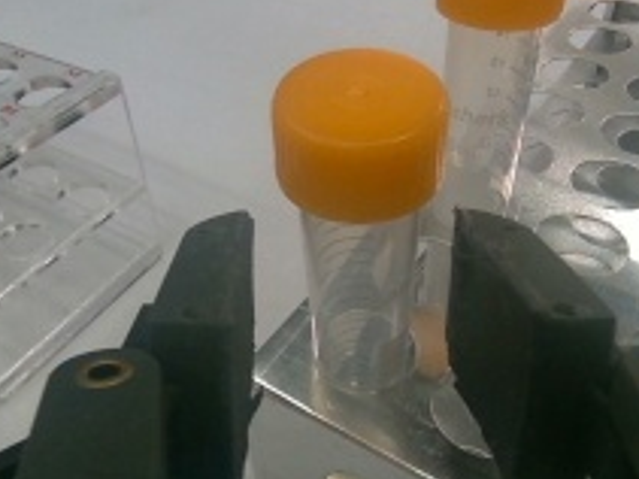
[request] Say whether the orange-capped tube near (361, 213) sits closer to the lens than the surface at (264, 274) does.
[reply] Yes
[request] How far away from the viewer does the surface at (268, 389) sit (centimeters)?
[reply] Maybe 11.2cm.
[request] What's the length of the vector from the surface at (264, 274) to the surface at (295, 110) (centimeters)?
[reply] Around 16.2cm, point to point.
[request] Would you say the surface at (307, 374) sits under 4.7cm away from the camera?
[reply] No
